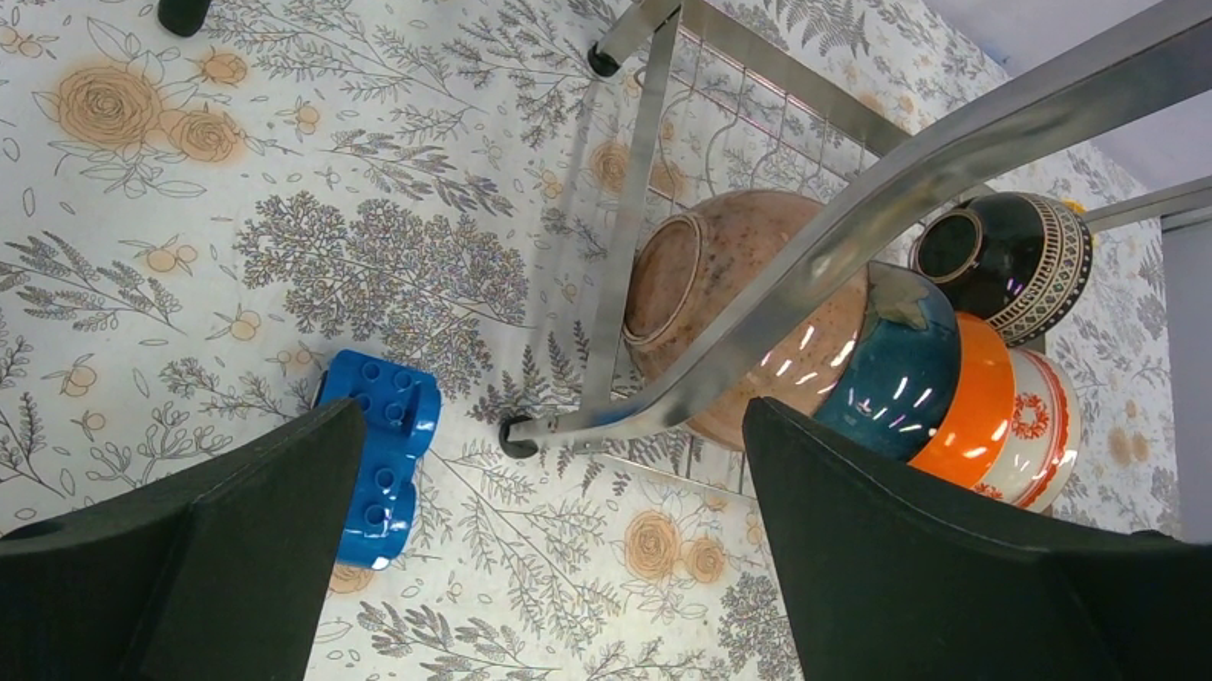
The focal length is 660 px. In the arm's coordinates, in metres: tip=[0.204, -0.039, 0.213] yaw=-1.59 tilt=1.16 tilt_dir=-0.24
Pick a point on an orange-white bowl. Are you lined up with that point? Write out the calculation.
Orange-white bowl: pixel (957, 458)
Spot straight below the gripper: (385, 440)
Error right in the picture ≈ 0.269 m
Error up in the picture ≈ -0.006 m
Picture right, in the arm's axes = (cos(yaw), sin(yaw)) = (cos(-1.59), sin(-1.59)) = (-0.019, -1.000)
Picture up, in the arm's axes = (-sin(yaw), cos(yaw)) = (1.000, -0.019)
Move = error right × picture right + error up × picture up = 0.269 × (-0.019, -1.000) + (-0.006) × (1.000, -0.019) = (-0.011, -0.269) m
New position = tip + move = (0.204, -0.039) + (-0.011, -0.269) = (0.193, -0.308) m
Distance to move = √((-0.011)² + (-0.269)²) = 0.269 m
Lined up (within 0.02 m)? 0.269 ≥ 0.02, so no
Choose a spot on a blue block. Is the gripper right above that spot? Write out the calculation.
Blue block: pixel (394, 391)
Spot straight below the gripper: (385, 440)
Error right in the picture ≈ 0.005 m
Error up in the picture ≈ 0.024 m
Picture right, in the arm's axes = (cos(yaw), sin(yaw)) = (cos(-1.59), sin(-1.59)) = (-0.019, -1.000)
Picture up, in the arm's axes = (-sin(yaw), cos(yaw)) = (1.000, -0.019)
Move = error right × picture right + error up × picture up = 0.005 × (-0.019, -1.000) + 0.024 × (1.000, -0.019) = (0.024, -0.005) m
New position = tip + move = (0.204, -0.039) + (0.024, -0.005) = (0.228, -0.044) m
Distance to move = √(0.024² + (-0.005)²) = 0.025 m
Lined up (within 0.02 m)? 0.025 ≥ 0.02, so no
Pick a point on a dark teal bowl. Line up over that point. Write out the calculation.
Dark teal bowl: pixel (885, 406)
Spot straight below the gripper: (385, 440)
Error right in the picture ≈ 0.204 m
Error up in the picture ≈ 0.016 m
Picture right, in the arm's axes = (cos(yaw), sin(yaw)) = (cos(-1.59), sin(-1.59)) = (-0.019, -1.000)
Picture up, in the arm's axes = (-sin(yaw), cos(yaw)) = (1.000, -0.019)
Move = error right × picture right + error up × picture up = 0.204 × (-0.019, -1.000) + 0.016 × (1.000, -0.019) = (0.012, -0.204) m
New position = tip + move = (0.204, -0.039) + (0.012, -0.204) = (0.216, -0.243) m
Distance to move = √(0.012² + (-0.204)²) = 0.204 m
Lined up already (within 0.02 m)? 0.204 ≥ 0.02, so no
